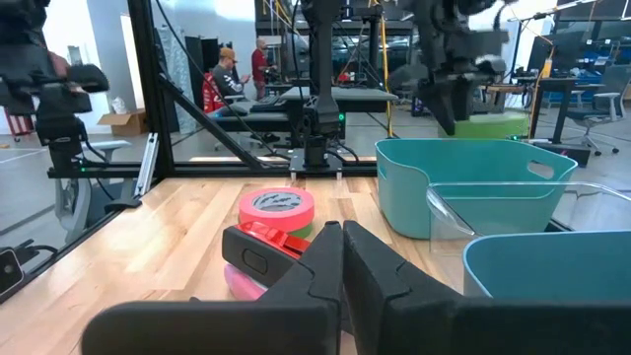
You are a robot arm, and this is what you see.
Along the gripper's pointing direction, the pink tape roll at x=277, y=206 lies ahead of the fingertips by 352 millimetres.
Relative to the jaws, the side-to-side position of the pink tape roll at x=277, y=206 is 67 millimetres to the left.
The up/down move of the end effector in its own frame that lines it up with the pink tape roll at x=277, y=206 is 156 millimetres down.
